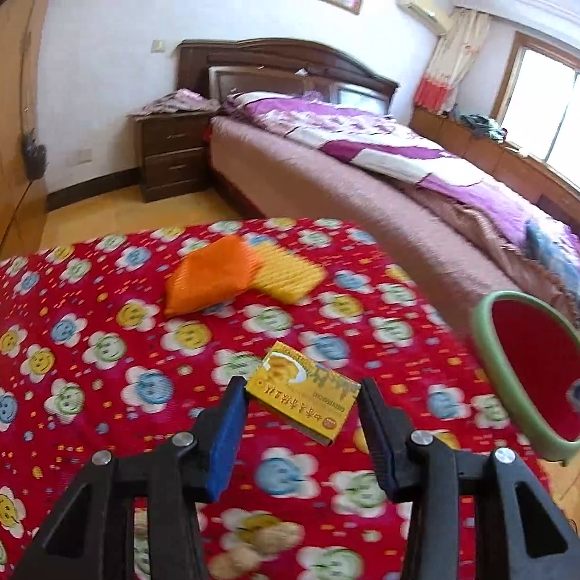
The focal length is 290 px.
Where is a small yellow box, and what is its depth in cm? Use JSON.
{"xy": [295, 388], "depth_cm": 11.1}
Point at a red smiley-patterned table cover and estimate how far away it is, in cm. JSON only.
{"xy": [68, 363], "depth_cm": 17.2}
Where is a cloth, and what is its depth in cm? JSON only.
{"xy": [427, 96], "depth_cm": 234.1}
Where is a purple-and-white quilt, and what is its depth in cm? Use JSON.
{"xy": [276, 115], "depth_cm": 124.4}
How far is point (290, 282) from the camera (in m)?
0.268
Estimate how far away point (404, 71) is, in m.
2.090
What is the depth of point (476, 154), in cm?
225.3
